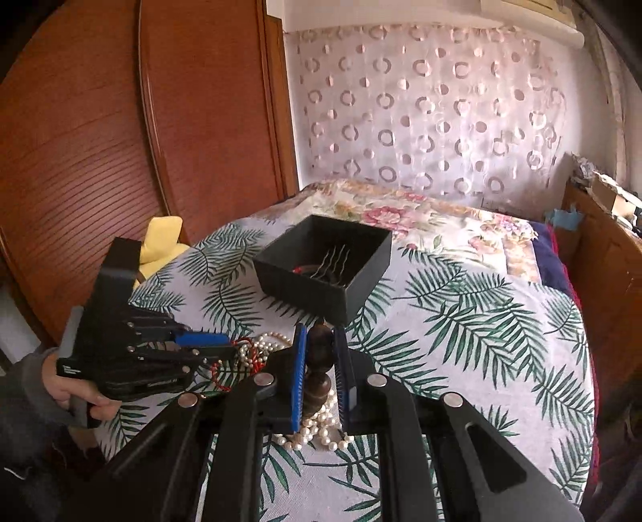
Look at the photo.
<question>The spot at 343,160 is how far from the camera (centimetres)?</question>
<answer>208.2 centimetres</answer>
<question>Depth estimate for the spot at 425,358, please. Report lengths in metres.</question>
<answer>0.215 metres</answer>
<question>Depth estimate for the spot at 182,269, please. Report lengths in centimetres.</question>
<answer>39.0 centimetres</answer>
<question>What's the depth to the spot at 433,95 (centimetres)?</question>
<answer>137.7 centimetres</answer>
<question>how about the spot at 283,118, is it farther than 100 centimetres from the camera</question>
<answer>yes</answer>
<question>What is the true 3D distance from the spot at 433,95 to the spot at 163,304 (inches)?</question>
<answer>80.9 inches</answer>
